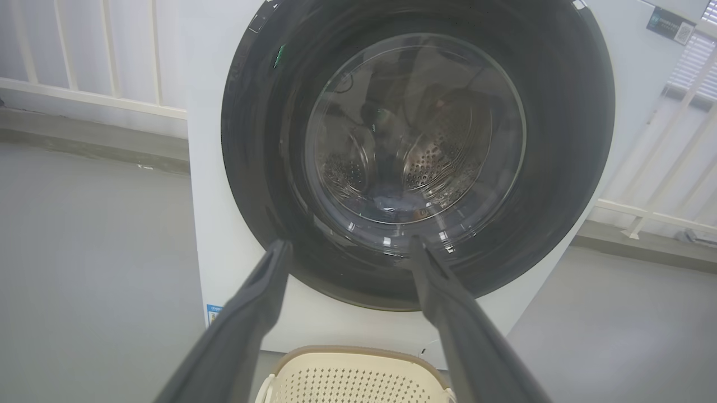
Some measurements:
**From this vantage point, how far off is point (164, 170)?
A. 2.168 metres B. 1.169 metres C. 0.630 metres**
B

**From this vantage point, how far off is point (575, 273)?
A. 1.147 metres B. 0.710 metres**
A

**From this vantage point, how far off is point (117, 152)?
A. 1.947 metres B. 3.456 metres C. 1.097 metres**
C

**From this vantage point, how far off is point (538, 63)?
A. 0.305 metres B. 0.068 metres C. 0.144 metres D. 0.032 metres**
A

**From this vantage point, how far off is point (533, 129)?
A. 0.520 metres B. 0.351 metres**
B

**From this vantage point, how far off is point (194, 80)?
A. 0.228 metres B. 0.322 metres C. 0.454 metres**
B

